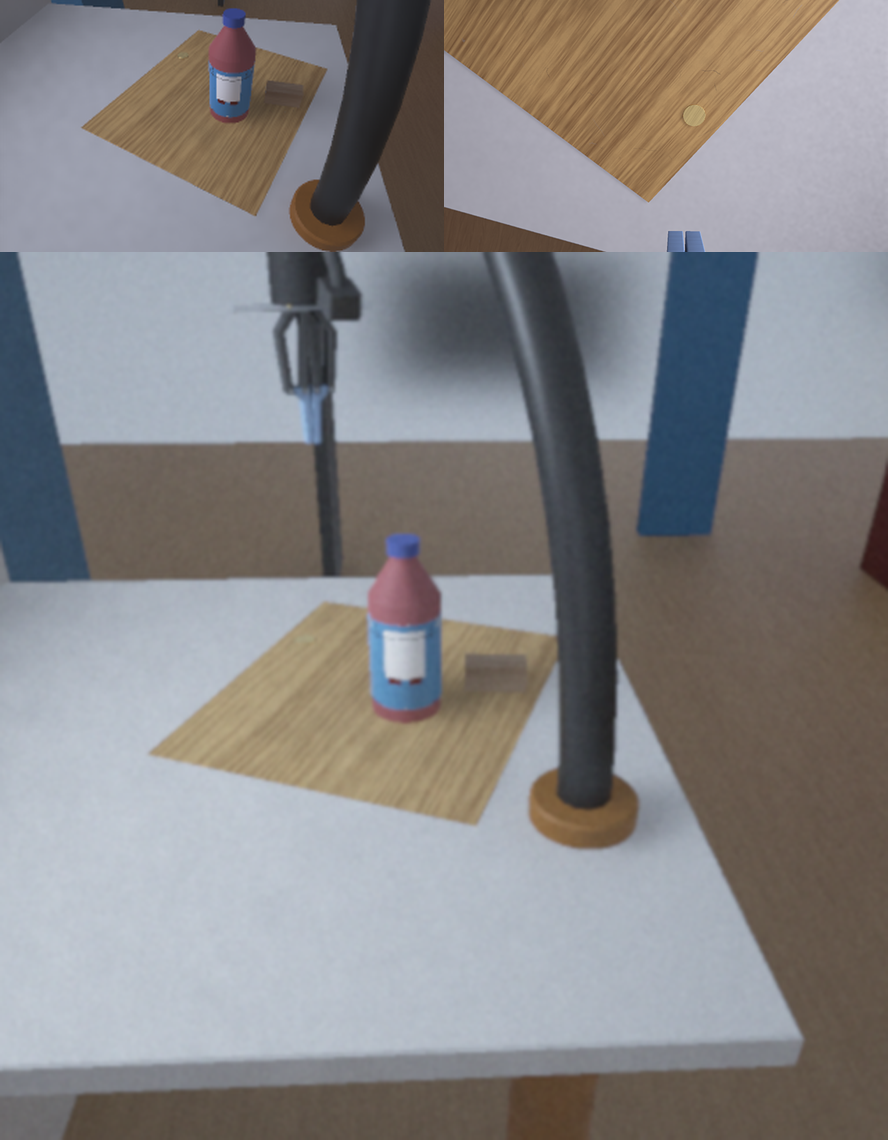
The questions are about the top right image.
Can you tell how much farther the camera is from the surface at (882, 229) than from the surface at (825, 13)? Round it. 0.08m
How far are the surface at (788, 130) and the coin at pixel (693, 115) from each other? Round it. 0.11m
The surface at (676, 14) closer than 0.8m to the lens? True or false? true
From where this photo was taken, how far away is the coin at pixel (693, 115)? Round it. 0.37m
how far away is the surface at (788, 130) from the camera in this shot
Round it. 0.38m
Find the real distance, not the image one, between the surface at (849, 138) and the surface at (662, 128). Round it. 0.21m
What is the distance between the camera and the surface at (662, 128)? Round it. 0.37m
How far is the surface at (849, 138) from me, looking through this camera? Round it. 0.38m
